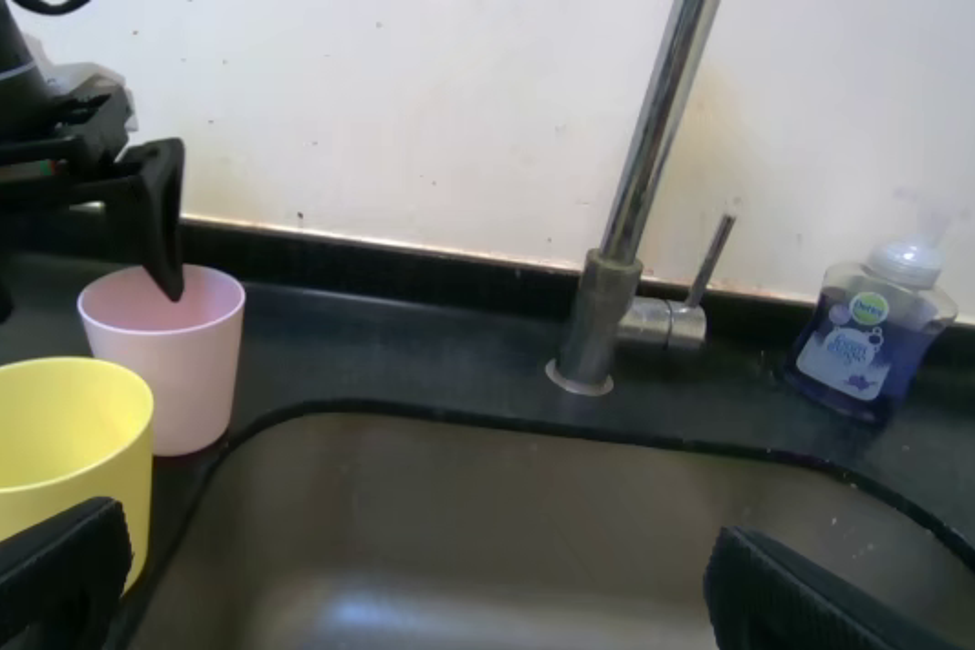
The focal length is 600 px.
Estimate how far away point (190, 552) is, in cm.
24.8
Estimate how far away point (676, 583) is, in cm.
27.0
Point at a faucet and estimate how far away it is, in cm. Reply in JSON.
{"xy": [616, 316], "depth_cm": 35.3}
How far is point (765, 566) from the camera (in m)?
0.082
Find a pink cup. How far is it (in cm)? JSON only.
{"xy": [174, 340], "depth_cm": 25.5}
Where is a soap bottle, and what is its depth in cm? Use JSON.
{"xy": [884, 311], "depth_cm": 36.0}
